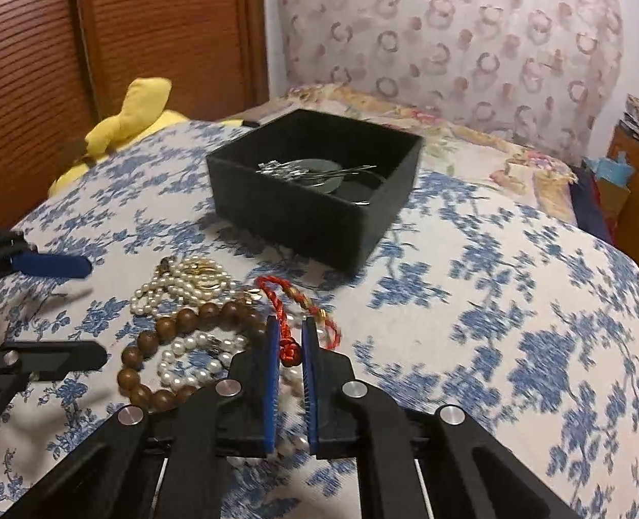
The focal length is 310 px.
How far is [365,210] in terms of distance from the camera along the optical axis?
167 millimetres

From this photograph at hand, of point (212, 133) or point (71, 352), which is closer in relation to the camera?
point (71, 352)

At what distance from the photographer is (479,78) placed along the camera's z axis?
1.52m

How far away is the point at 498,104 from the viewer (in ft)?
5.13

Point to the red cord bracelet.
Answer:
[287,299]

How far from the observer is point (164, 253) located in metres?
0.22

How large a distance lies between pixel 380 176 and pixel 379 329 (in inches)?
6.07

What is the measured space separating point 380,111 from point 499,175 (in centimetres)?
59.3

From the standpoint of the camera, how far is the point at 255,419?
0.236 feet

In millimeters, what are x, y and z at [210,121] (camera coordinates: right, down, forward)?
(-426, -554, 1116)

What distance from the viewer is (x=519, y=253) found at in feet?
0.75

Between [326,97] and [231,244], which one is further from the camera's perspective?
[326,97]

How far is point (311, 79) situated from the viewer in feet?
6.60

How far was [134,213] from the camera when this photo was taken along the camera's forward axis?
0.26 m

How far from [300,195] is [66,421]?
201 millimetres

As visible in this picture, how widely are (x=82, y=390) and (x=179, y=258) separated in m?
0.12

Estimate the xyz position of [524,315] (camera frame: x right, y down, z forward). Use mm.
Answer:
(144, 40, 184)
